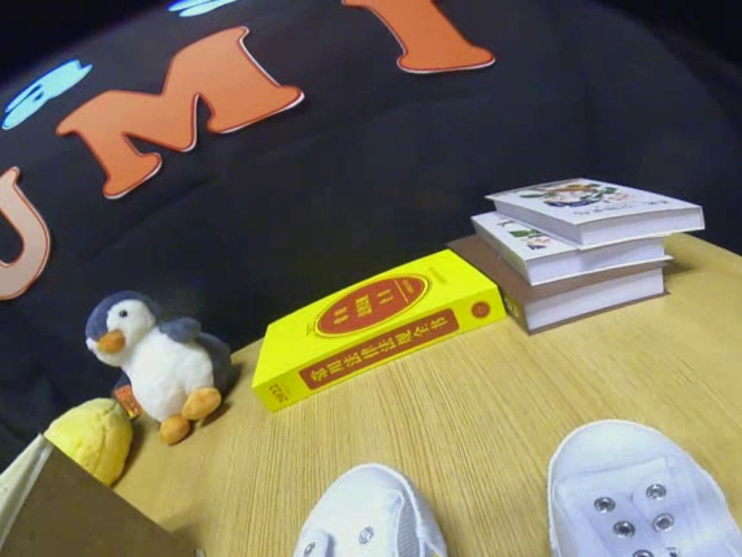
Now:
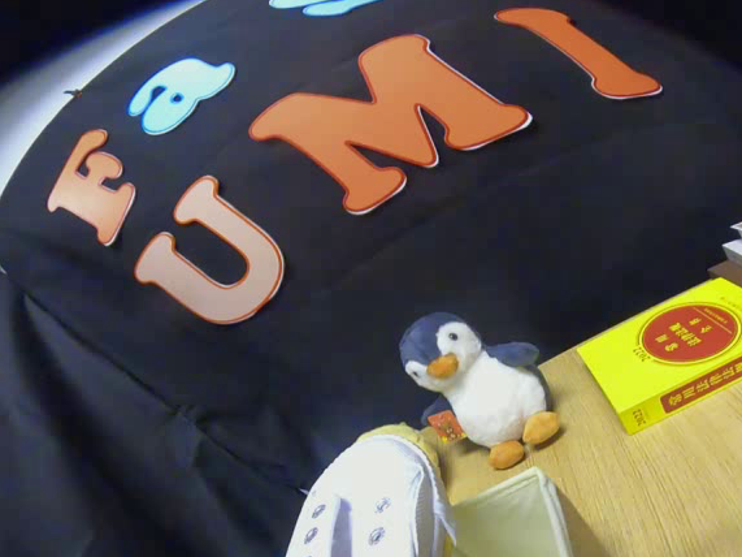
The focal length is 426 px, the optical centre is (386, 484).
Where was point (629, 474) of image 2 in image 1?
[251, 452]
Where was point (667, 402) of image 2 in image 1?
[309, 377]
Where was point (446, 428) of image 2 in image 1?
[129, 402]
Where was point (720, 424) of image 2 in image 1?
[356, 402]
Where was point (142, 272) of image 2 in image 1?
out of view
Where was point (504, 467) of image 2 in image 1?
[171, 443]
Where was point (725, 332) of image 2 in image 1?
[403, 302]
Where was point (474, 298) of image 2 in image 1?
[204, 275]
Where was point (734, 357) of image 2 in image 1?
[394, 327]
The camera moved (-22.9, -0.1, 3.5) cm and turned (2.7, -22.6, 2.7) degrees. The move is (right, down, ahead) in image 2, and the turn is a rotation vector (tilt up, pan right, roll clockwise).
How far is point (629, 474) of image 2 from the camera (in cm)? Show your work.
Same point in image 1: (251, 452)
Lens distortion: too large to triangulate
Depth by eye ≈ 40.9 cm
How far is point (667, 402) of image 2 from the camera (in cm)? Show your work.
Same point in image 1: (309, 377)
Lens distortion: too large to triangulate
Depth by eye ≈ 39.7 cm
